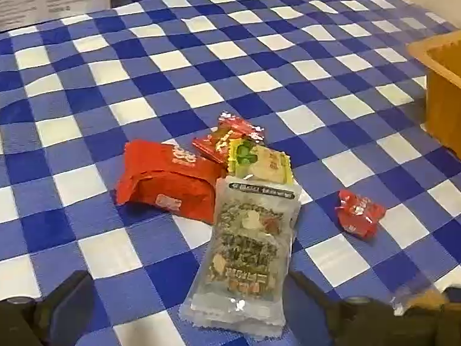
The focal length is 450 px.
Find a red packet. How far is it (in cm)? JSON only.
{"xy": [358, 216], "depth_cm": 23.6}
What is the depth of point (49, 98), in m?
0.328
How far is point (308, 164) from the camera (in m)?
0.290
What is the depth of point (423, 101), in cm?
36.1
